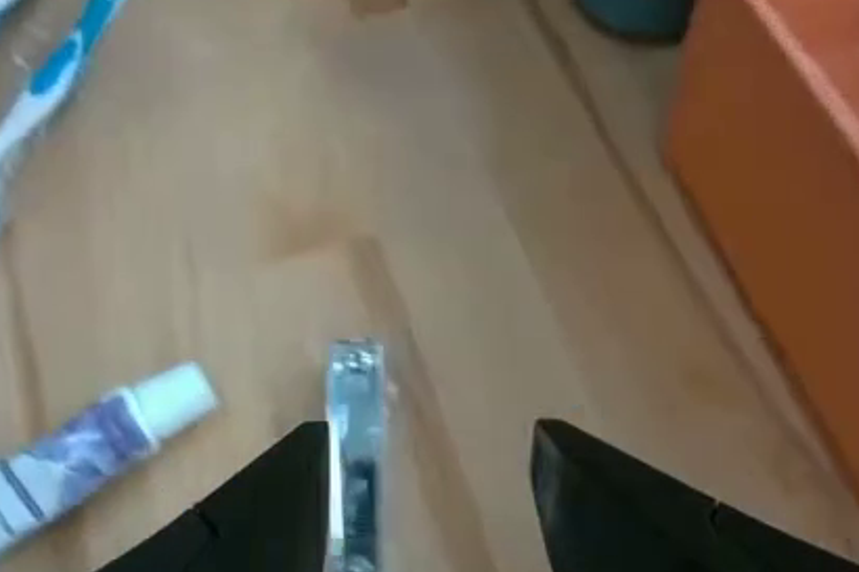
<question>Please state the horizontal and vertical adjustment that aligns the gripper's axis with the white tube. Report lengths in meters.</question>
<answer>Left 0.103 meters, down 0.040 meters</answer>
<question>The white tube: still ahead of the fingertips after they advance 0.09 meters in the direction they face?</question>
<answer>No</answer>
